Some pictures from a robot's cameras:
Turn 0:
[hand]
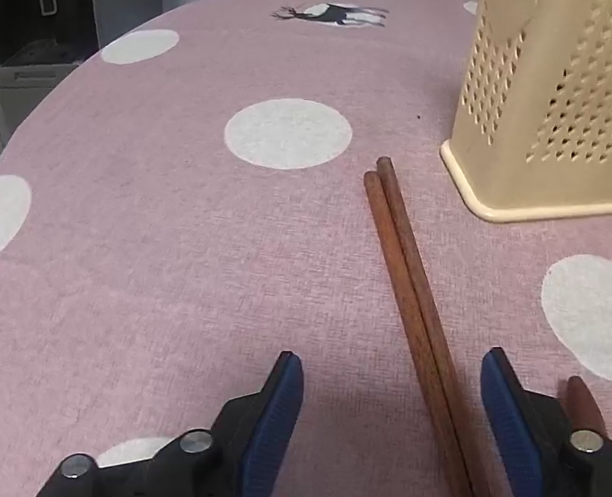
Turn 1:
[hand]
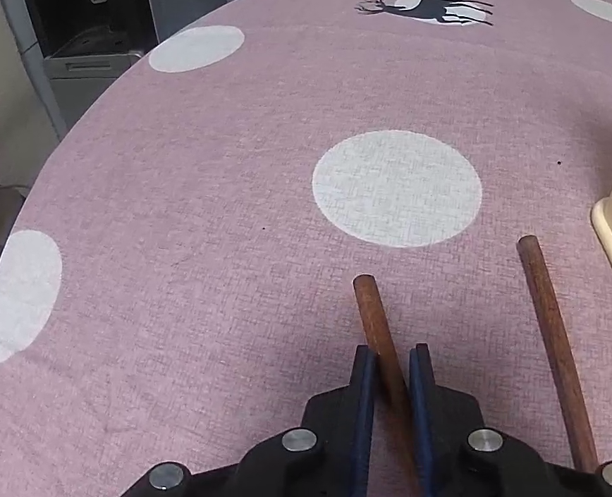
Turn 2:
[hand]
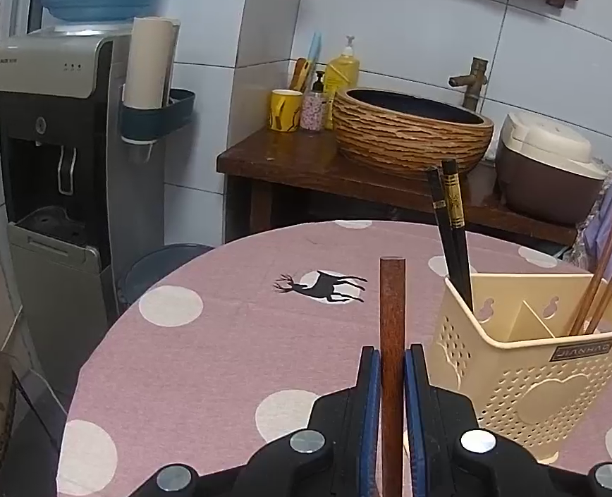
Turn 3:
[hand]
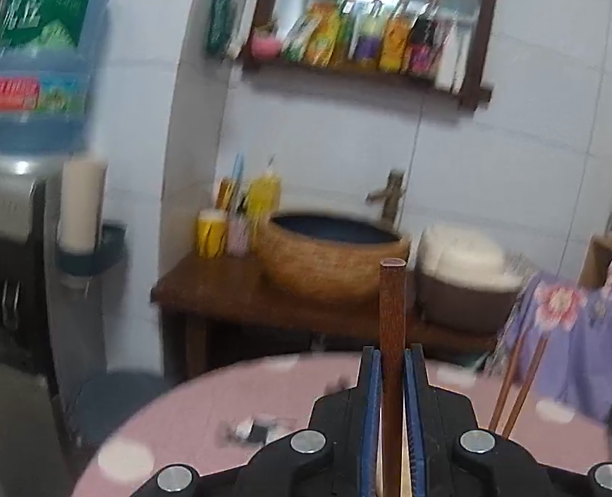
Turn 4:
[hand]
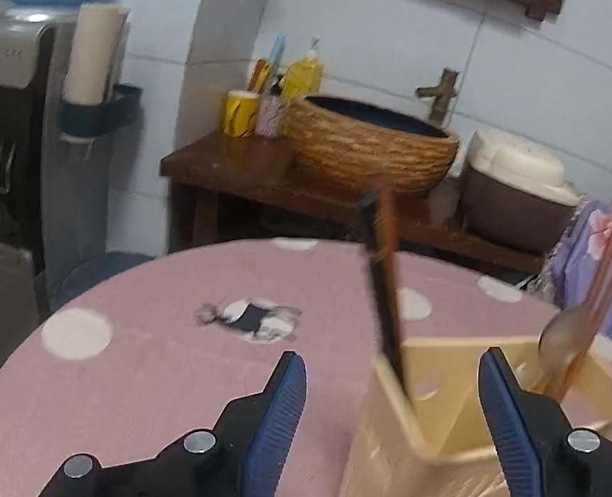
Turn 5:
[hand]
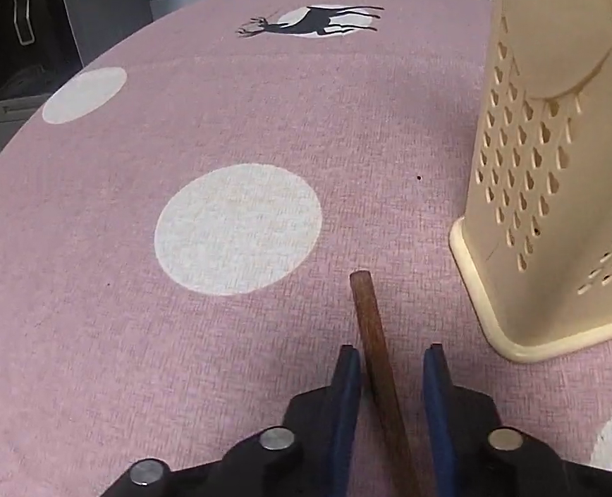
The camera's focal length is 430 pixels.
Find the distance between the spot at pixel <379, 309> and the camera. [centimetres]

From the viewpoint of this photo, the spot at pixel <379, 309> is 14.1 cm away.

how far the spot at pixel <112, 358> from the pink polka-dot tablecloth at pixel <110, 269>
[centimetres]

A straight line from the spot at pixel <112, 358> to the pink polka-dot tablecloth at pixel <110, 269> would be 4.1 cm long.

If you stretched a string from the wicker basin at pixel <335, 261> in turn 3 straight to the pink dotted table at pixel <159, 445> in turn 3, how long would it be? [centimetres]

The real-world distance between the wicker basin at pixel <335, 261> in turn 3 and the pink dotted table at pixel <159, 445> in turn 3 is approximately 54.5 cm.

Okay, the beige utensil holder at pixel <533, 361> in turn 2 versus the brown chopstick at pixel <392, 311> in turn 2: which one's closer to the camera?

Between the brown chopstick at pixel <392, 311> in turn 2 and the beige utensil holder at pixel <533, 361> in turn 2, the nearer to the camera turns out to be the brown chopstick.

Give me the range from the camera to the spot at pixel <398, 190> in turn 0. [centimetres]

The camera sees the spot at pixel <398, 190> in turn 0 at a depth of 19.8 cm.

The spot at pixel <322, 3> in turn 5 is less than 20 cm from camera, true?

no

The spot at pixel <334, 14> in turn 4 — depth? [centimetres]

The spot at pixel <334, 14> in turn 4 is at a depth of 105.9 cm.

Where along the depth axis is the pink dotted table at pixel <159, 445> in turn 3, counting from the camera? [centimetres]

The distance between the lens and the pink dotted table at pixel <159, 445> in turn 3 is 48.0 cm.

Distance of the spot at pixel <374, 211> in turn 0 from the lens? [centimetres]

In camera coordinates, the spot at pixel <374, 211> in turn 0 has a depth of 18.9 cm.

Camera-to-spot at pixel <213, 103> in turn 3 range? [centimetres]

The distance between the lens and the spot at pixel <213, 103> in turn 3 is 114.9 cm.

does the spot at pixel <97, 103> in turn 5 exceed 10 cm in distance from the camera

yes

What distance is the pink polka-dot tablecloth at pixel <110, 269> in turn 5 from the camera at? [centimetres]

The distance between the camera and the pink polka-dot tablecloth at pixel <110, 269> in turn 5 comes out to 16.7 cm.

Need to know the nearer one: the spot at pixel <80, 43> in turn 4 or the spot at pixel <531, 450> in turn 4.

Between the spot at pixel <80, 43> in turn 4 and the spot at pixel <531, 450> in turn 4, the lens is nearest to the spot at pixel <531, 450> in turn 4.

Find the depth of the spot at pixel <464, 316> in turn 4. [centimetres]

The distance between the camera and the spot at pixel <464, 316> in turn 4 comes out to 51.8 cm.

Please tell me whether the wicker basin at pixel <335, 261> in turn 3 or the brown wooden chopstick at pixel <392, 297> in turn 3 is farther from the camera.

Between the wicker basin at pixel <335, 261> in turn 3 and the brown wooden chopstick at pixel <392, 297> in turn 3, the greater distance from the camera belongs to the wicker basin.

